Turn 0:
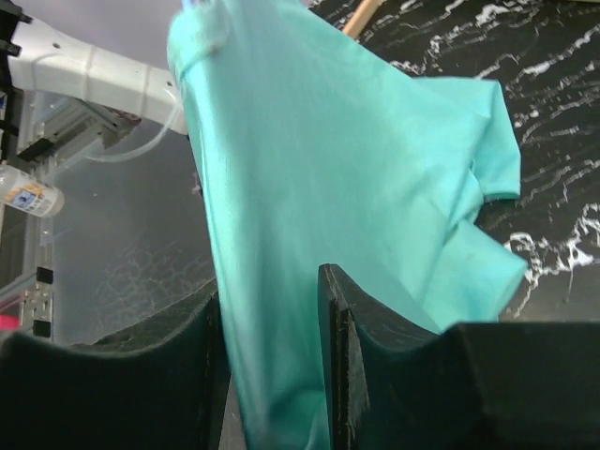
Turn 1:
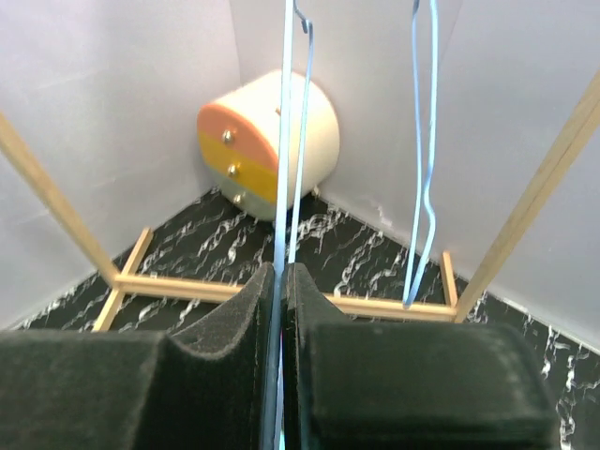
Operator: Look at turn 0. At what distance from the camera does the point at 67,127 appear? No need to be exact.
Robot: Roughly 34 in
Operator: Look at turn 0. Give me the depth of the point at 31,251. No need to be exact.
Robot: Roughly 30 in
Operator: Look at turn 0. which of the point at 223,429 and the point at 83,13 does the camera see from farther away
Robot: The point at 83,13
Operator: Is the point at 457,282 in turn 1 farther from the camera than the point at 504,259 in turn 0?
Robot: Yes
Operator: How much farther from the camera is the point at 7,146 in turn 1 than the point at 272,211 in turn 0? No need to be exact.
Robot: 11 in
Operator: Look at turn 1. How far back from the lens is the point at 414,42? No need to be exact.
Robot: Roughly 20 in
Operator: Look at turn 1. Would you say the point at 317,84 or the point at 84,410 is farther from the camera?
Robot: The point at 317,84
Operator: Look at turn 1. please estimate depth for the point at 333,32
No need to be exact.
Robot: Roughly 23 in
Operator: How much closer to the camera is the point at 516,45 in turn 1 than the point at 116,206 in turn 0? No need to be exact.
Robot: 10 in
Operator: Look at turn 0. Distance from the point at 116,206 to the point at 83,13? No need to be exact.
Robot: Roughly 13 in
